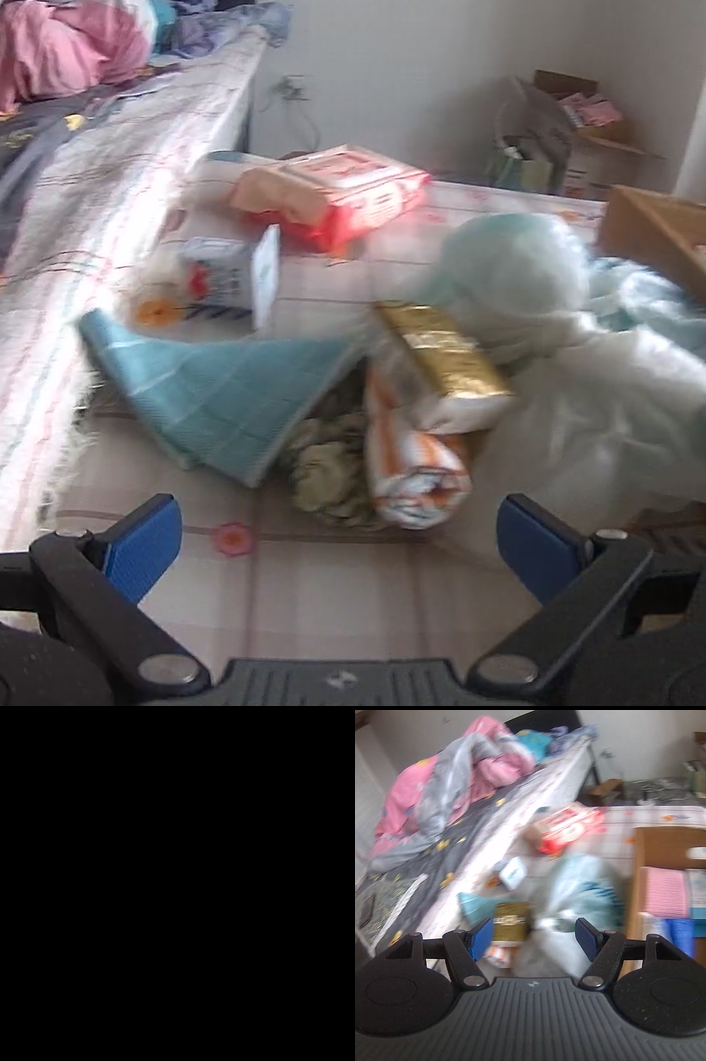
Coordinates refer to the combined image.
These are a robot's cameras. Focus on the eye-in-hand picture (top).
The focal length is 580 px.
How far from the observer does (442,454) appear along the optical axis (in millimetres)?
253

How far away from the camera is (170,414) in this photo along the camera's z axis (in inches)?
12.21

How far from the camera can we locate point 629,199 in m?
0.405

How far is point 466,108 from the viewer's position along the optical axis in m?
1.930

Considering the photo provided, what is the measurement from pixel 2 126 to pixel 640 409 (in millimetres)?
931

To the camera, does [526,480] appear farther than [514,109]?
No

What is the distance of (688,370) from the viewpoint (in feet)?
0.838

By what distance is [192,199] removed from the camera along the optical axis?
568 mm

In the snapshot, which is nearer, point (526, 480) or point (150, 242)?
point (526, 480)

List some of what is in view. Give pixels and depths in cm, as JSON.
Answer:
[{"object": "striped cloth roll", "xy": [411, 475], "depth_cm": 24.8}, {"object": "checked sheet", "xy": [335, 583], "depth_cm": 26.1}, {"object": "red wipes pack", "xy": [342, 194], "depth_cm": 50.5}]

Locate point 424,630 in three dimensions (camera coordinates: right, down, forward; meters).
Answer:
(0.034, 0.130, 0.245)

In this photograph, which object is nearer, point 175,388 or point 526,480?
point 526,480

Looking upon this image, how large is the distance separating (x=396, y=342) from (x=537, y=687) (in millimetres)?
227

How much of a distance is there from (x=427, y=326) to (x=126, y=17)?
3.117 ft

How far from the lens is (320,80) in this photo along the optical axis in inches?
72.68

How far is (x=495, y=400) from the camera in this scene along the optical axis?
269mm

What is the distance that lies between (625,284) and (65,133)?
2.244 ft

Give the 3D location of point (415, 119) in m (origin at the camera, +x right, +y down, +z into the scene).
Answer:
(0.230, -0.848, 1.943)
